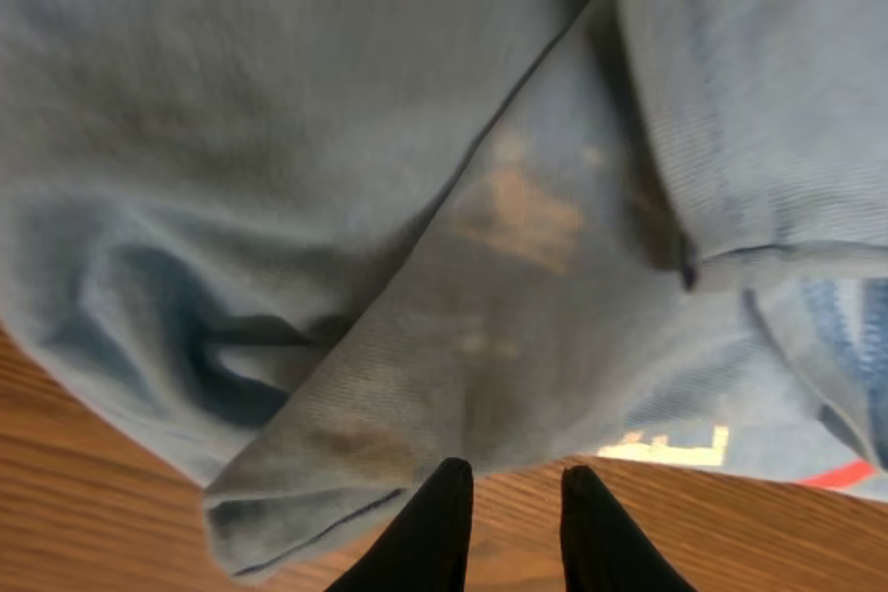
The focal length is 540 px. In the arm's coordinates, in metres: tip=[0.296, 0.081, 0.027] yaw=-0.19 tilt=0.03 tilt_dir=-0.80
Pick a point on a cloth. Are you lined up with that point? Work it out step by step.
Cloth: at (356, 204)
Spot straight below the gripper: (512, 386)
Gap right in the image ~ -0.031 m
Gap up in the image ~ 0.041 m
Image right, in the arm's axes = (cos(yaw), sin(yaw)) = (cos(-0.19), sin(-0.19)) = (0.982, -0.189)
Image up, in the arm's axes = (-sin(yaw), cos(yaw)) = (0.189, 0.982)
Move = gap right * image right + gap up * image up = -0.031 * (0.982, -0.189) + 0.041 * (0.189, 0.982) = (-0.023, 0.046) m
Goal = tip + move = (0.296, 0.081) + (-0.023, 0.046) = (0.273, 0.127) m
Length of the move = sqrt((-0.023)**2 + 0.046**2) = 0.051 m
Lined up (within 0.02 m)? 0.051 >= 0.02, so no
